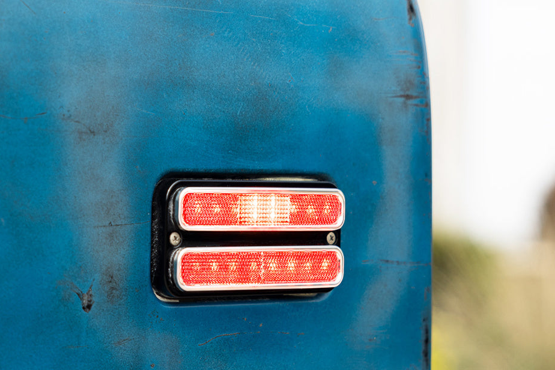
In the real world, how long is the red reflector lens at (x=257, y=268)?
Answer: approx. 0.101 m
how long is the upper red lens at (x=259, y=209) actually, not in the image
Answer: approx. 0.099 m
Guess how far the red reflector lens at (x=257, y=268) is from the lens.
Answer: approx. 0.659 m
